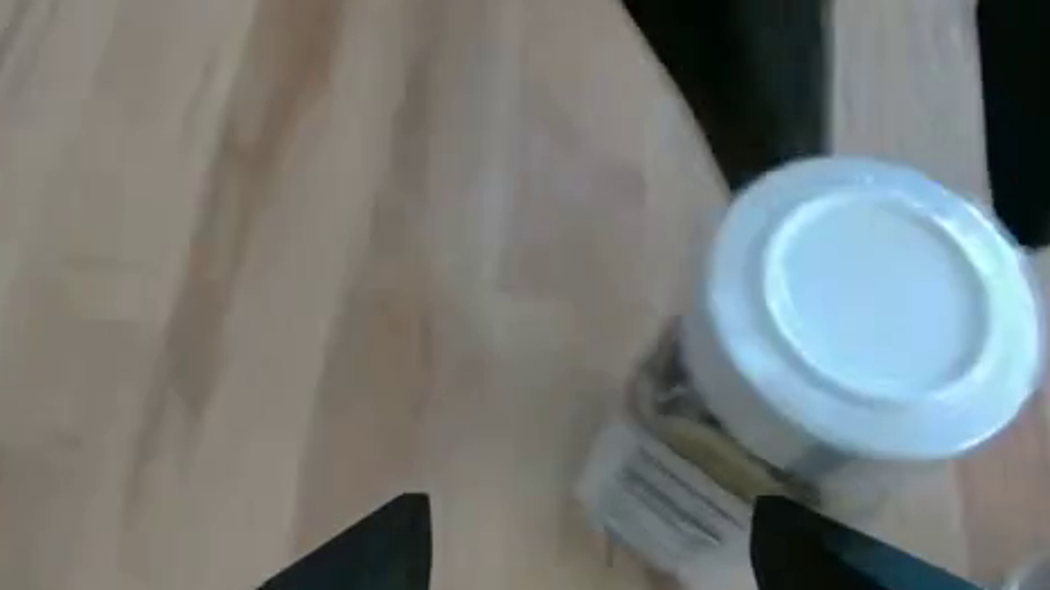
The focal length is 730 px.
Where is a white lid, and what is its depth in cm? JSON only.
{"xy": [866, 327], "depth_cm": 9.3}
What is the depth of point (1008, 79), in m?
0.155
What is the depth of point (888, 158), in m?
0.241
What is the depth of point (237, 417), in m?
0.194
